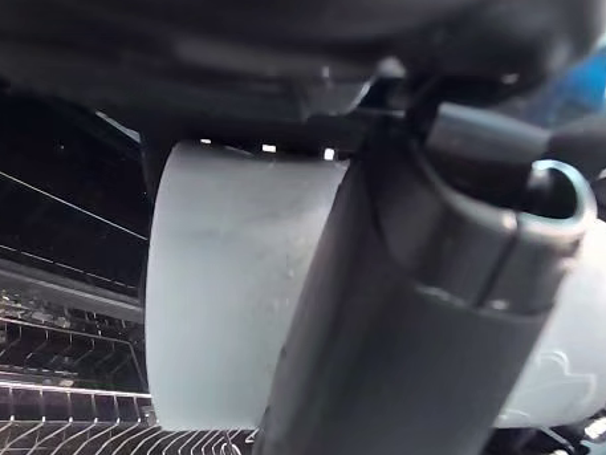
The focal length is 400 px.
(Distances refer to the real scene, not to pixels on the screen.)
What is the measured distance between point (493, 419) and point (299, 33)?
0.065m

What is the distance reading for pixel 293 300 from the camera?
0.079 meters

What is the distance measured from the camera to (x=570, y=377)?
9.3cm

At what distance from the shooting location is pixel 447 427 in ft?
0.202

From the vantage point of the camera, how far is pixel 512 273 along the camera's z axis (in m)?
0.052

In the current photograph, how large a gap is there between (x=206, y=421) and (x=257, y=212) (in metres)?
0.045

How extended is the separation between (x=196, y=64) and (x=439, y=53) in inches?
1.25

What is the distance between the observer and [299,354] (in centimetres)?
6.8

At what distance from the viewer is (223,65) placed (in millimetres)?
53

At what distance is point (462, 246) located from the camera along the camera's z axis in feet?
0.166

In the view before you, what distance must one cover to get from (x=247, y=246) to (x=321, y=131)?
0.087 feet

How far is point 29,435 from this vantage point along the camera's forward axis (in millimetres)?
325

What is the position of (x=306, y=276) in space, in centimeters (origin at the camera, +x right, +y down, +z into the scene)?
(0.1, 0.9, 7.3)

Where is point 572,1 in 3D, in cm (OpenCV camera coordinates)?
(3.1, -2.6, 4.8)

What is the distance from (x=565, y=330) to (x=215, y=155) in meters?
0.088

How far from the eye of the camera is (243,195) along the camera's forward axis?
3.21 inches

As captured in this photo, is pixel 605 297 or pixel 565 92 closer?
pixel 565 92

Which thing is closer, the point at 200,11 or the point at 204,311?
the point at 200,11

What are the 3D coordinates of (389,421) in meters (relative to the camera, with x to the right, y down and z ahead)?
(0.013, 0.030, 0.061)

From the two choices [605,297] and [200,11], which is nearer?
[200,11]

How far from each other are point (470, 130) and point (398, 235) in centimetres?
1.9
